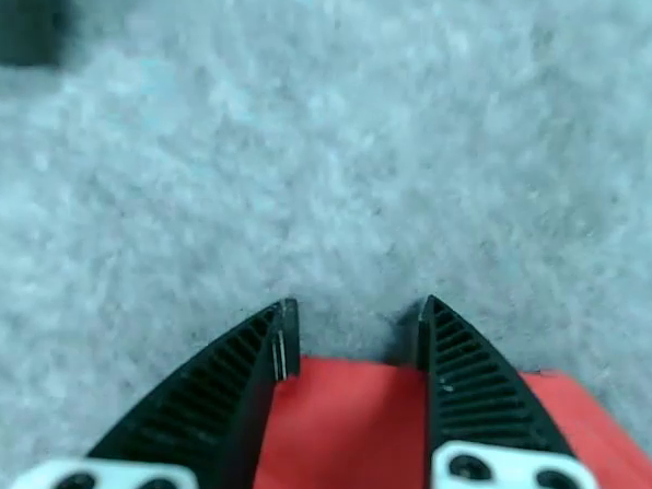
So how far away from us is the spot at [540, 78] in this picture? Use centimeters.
I'd estimate 12.7 cm.

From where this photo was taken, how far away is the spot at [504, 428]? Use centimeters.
The depth is 8.6 cm.

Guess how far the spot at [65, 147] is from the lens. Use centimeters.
Maybe 11.3 cm.

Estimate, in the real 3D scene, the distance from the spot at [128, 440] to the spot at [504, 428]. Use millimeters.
Around 63 mm, point to point.

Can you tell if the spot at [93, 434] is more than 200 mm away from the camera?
No

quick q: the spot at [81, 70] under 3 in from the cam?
No

